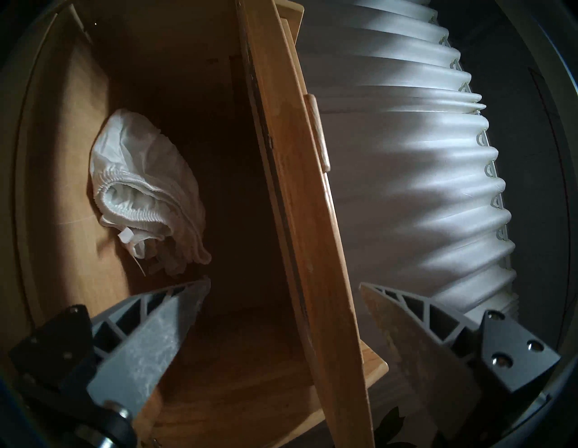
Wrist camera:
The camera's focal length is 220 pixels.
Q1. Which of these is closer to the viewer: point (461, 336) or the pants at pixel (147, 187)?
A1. The closer one is point (461, 336).

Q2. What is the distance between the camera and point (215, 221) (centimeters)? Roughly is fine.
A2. Depth: 45 cm.

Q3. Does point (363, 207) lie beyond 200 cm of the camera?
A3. nope

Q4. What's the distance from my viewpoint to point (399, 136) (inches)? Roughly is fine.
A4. Looks like 48 in.

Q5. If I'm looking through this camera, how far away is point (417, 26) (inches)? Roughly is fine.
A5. It's roughly 51 in from the lens.

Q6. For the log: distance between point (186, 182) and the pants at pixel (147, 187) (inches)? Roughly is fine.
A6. About 3 in, straight-line.

